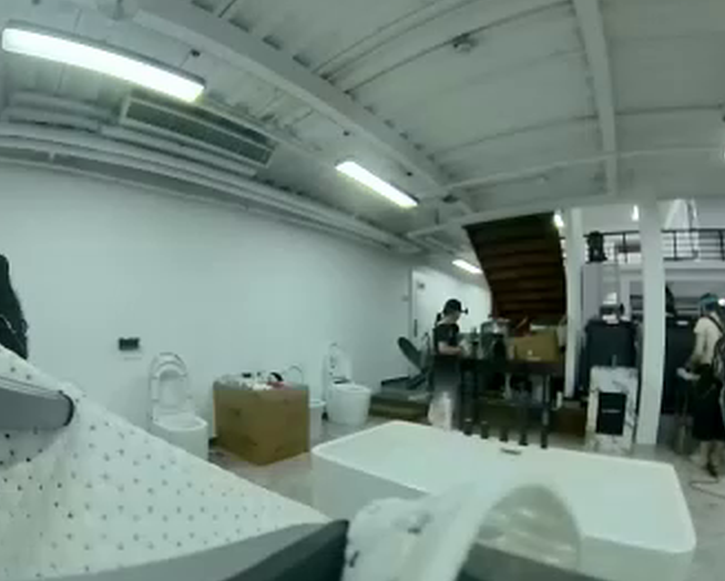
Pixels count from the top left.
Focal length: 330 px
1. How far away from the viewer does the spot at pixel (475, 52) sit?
Approx. 1.96 meters.
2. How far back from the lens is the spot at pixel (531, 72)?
Approx. 2.06 meters.
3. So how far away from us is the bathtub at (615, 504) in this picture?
Approx. 0.81 meters.
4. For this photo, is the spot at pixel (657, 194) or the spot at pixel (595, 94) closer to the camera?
The spot at pixel (595, 94).
